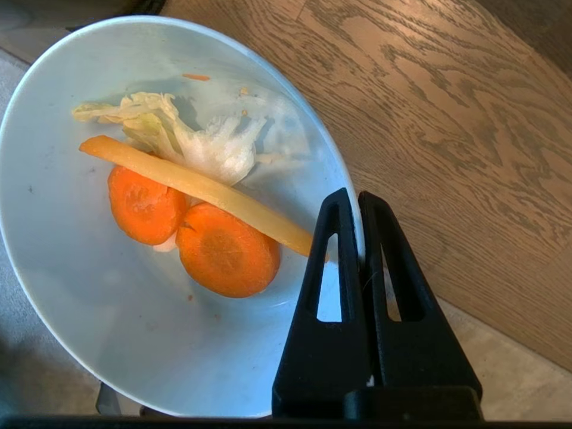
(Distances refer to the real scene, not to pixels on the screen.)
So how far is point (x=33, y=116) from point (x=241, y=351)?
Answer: roughly 109 millimeters
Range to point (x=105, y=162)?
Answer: roughly 156 millimeters
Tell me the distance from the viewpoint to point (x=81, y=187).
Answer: roughly 153 millimeters
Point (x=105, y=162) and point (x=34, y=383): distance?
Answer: roughly 1073 millimeters
